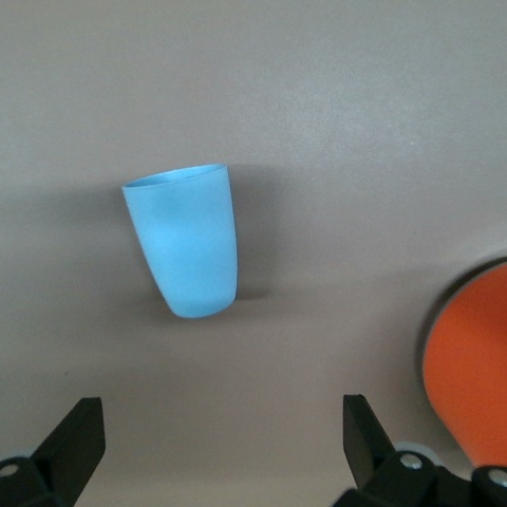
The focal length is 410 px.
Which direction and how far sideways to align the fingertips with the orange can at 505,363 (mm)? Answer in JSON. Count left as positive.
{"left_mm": -171}
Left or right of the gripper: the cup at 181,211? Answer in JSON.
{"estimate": "left"}
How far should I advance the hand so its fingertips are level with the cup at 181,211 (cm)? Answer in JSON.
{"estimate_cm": 12.0}
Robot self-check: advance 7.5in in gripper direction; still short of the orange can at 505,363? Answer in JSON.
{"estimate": false}
